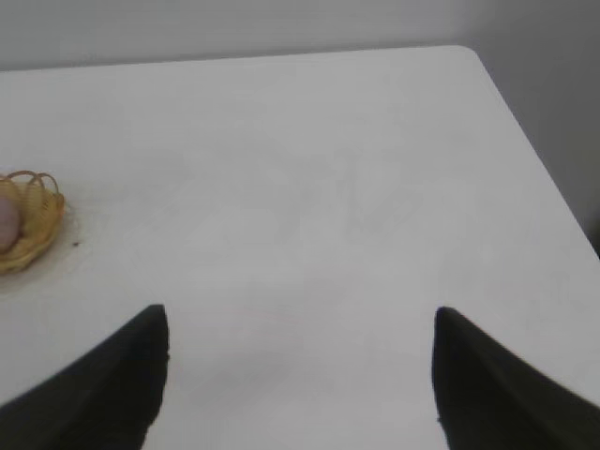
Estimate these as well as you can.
Operator: Find out if the spot at column 283, row 122 is farther than 1 m from the camera
a: No b: Yes
Robot: a
Operator: Report the depth value at the spot at column 57, row 56.
a: 1.399 m b: 0.647 m c: 6.538 m d: 3.024 m
Robot: b
Operator: Distance of the spot at column 63, row 171 relative to the spot at column 73, row 329?
a: 0.193 m b: 0.408 m c: 0.862 m
Robot: a
Operator: Tell me the distance from the viewpoint to the spot at column 425, row 180.
a: 0.497 m b: 0.086 m c: 0.277 m d: 0.155 m
Robot: a
Operator: how far the spot at column 425, row 180 from the spot at column 205, row 386
a: 1.729 m b: 0.954 m c: 0.291 m d: 0.526 m
Robot: c
